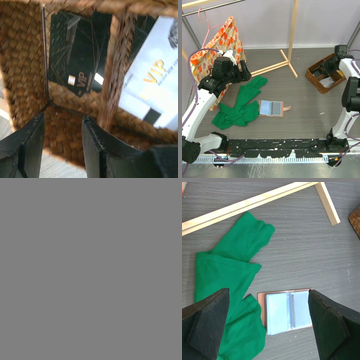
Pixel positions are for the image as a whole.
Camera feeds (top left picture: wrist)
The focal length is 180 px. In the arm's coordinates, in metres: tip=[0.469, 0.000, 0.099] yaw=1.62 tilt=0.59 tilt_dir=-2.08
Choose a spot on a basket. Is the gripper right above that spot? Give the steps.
Basket: at (16, 56)
Where the gripper would land: (97, 79)
Offset right in the picture ~ -0.065 m
Offset up in the picture ~ 0.033 m
Picture right, in the arm's axes = (cos(yaw), sin(yaw)) = (cos(1.62), sin(1.62)) = (-0.049, 0.999)
Picture up, in the arm's axes = (-sin(yaw), cos(yaw)) = (-0.999, -0.049)
Move = offset right * picture right + offset up * picture up = -0.065 * (-0.049, 0.999) + 0.033 * (-0.999, -0.049) = (-0.030, -0.067) m
New position = tip + move = (0.469, 0.000) + (-0.030, -0.067) = (0.439, -0.067) m
Distance to move = sqrt((-0.030)**2 + (-0.067)**2) = 0.073 m
Lined up (within 0.02 m)? 0.073 >= 0.02, so no
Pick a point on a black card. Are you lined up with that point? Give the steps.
Black card: at (74, 52)
Where the gripper would land: (97, 79)
Offset right in the picture ~ -0.029 m
Offset up in the picture ~ 0.028 m
Picture right, in the arm's axes = (cos(yaw), sin(yaw)) = (cos(1.62), sin(1.62)) = (-0.049, 0.999)
Picture up, in the arm's axes = (-sin(yaw), cos(yaw)) = (-0.999, -0.049)
Move = offset right * picture right + offset up * picture up = -0.029 * (-0.049, 0.999) + 0.028 * (-0.999, -0.049) = (-0.027, -0.030) m
New position = tip + move = (0.469, 0.000) + (-0.027, -0.030) = (0.442, -0.030) m
Distance to move = sqrt((-0.027)**2 + (-0.030)**2) = 0.040 m
Lined up (within 0.02 m)? 0.040 >= 0.02, so no
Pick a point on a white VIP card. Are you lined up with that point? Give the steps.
White VIP card: at (171, 69)
Where the gripper would land: (97, 79)
Offset right in the picture ~ 0.069 m
Offset up in the picture ~ 0.029 m
Picture right, in the arm's axes = (cos(yaw), sin(yaw)) = (cos(1.62), sin(1.62)) = (-0.049, 0.999)
Picture up, in the arm's axes = (-sin(yaw), cos(yaw)) = (-0.999, -0.049)
Move = offset right * picture right + offset up * picture up = 0.069 * (-0.049, 0.999) + 0.029 * (-0.999, -0.049) = (-0.032, 0.068) m
New position = tip + move = (0.469, 0.000) + (-0.032, 0.068) = (0.437, 0.068) m
Distance to move = sqrt((-0.032)**2 + 0.068**2) = 0.075 m
Lined up (within 0.02 m)? 0.075 >= 0.02, so no
